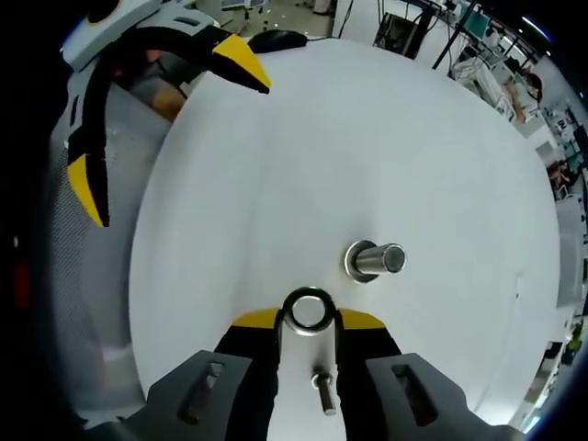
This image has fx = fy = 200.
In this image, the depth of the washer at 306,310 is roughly 15.8 centimeters.
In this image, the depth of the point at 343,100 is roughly 20.8 centimeters.
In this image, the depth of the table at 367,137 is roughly 19.6 centimeters.
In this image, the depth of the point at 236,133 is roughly 19.4 centimeters.
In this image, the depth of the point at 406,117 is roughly 20.7 centimeters.
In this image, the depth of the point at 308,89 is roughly 21.1 centimeters.
